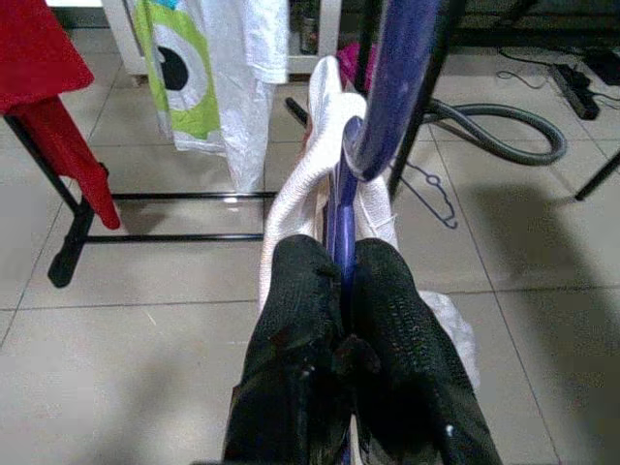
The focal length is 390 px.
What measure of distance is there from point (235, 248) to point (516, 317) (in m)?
0.666

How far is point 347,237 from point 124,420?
0.821 metres

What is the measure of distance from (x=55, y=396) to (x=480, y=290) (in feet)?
3.026

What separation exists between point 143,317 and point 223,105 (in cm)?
49.5

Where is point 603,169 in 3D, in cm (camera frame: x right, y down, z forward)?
(76.5, -15.9, 102.1)

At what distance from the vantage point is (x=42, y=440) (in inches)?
28.19

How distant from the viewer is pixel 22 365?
2.564ft

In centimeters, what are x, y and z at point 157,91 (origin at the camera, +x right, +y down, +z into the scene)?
(-26.9, -24.3, 68.5)

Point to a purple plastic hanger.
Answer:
[374, 107]

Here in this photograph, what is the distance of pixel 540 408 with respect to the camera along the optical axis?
0.789m

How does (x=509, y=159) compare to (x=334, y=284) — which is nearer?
(x=334, y=284)

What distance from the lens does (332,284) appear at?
0.245ft

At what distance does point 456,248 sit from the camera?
976 millimetres

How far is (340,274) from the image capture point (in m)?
0.080

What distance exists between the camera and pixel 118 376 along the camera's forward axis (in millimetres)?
776

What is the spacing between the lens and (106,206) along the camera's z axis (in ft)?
2.724

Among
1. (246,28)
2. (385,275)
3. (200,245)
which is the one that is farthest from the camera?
(200,245)

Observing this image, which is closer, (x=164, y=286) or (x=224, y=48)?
(x=224, y=48)
